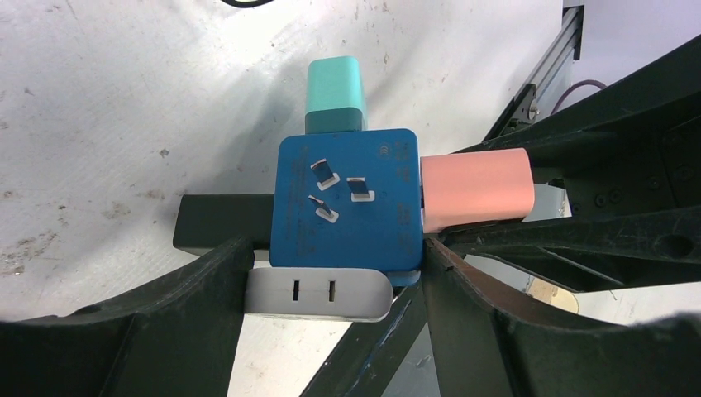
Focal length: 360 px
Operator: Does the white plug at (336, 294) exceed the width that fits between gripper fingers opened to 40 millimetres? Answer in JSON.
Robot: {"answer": false}
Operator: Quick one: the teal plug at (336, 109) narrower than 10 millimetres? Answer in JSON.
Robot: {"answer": false}
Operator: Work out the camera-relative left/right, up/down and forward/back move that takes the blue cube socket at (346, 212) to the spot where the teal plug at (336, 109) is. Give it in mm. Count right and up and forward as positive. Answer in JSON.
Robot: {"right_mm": -5, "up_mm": 46, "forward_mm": 21}
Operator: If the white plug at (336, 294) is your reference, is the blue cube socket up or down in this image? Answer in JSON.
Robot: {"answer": "up"}
